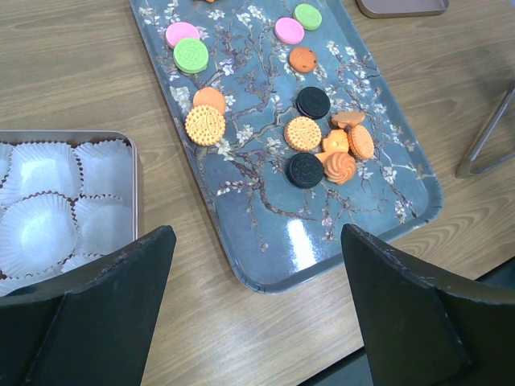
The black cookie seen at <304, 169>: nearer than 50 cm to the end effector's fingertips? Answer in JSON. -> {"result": true}
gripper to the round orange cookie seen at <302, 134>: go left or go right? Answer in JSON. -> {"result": "right"}
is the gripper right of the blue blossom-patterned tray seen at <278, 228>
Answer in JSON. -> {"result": false}
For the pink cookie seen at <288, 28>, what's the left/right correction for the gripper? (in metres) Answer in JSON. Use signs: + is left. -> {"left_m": -0.045}
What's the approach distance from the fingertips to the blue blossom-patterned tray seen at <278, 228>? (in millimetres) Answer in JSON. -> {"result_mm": 126}
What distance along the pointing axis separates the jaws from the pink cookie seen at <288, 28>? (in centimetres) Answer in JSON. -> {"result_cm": 39.6}
